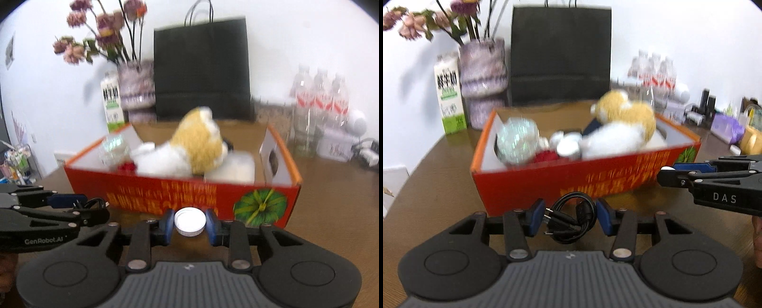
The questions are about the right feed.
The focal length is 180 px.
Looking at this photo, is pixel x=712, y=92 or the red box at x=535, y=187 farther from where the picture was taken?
pixel x=712, y=92
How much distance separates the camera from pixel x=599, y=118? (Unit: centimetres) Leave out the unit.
26.4
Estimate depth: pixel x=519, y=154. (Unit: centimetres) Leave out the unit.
22.6
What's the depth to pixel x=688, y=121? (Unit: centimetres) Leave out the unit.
55.6
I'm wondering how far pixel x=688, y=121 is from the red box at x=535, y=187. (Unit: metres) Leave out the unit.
0.637
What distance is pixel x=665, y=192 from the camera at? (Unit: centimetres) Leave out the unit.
23.8
